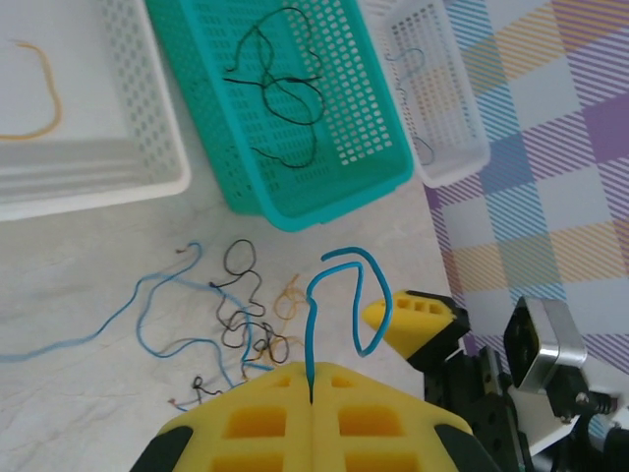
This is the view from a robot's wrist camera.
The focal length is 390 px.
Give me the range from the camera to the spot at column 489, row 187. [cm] 69.6
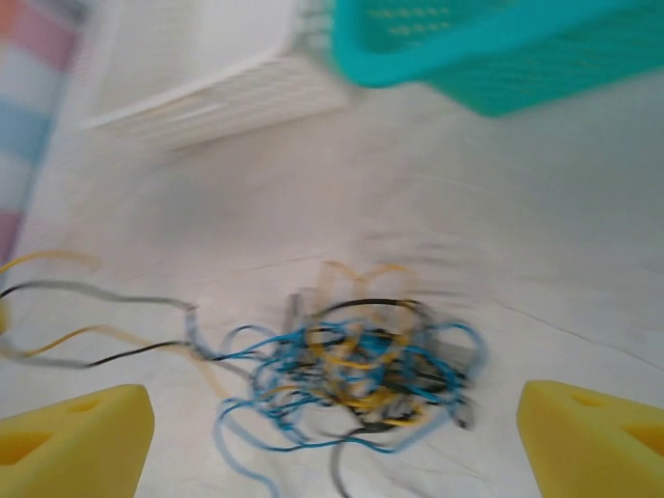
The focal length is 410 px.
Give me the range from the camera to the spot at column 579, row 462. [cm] 7.2
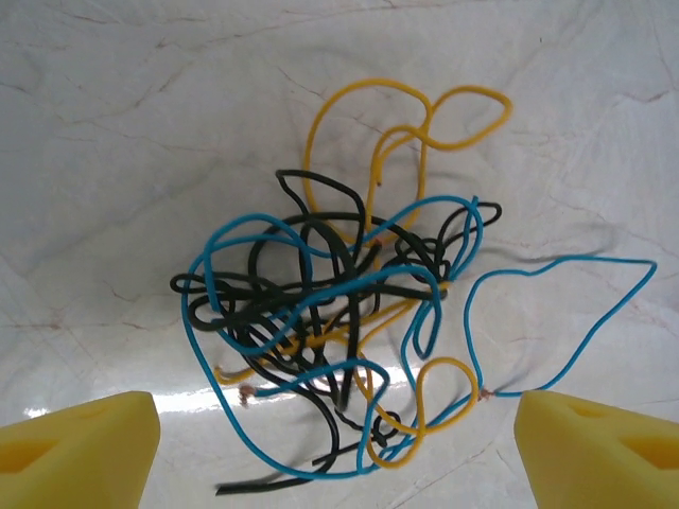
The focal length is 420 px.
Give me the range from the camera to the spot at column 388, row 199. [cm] 14.9
